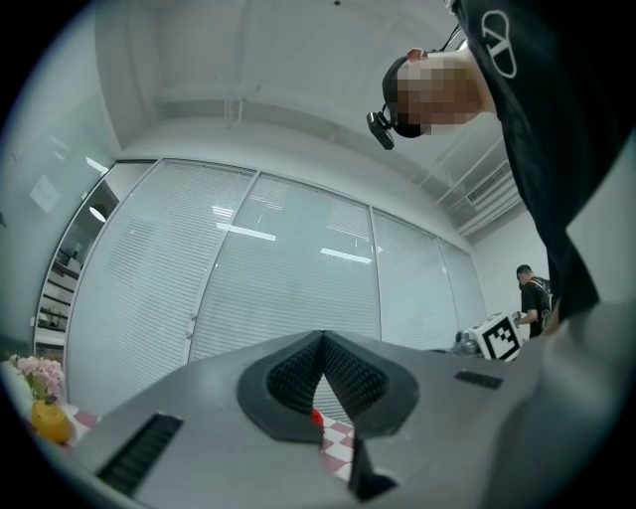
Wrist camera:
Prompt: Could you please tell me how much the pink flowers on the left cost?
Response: I'm sorry, but the photo doesn't show what the flowers cost.

Prompt: Estimate how far the blinds at (288, 268) lies from pixel (387, 275) in the physical scene. Report lengths in m. Answer in JSON.
Response: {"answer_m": 0.727}

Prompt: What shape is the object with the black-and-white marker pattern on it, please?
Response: Roughly a cube

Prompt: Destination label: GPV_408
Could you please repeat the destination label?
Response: GPV_408

Prompt: depth from camera for the blinds at (288, 268)
Report lengths in m. Answer in JSON.
Response: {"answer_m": 0.866}

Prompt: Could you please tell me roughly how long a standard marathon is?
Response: About 42.2 kilometres

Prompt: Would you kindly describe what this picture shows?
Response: A fisheye view from a gripper shows a person in dark clothing leaning in with a device on their head, in a white room with blinds behind glass panels and another person in the background.

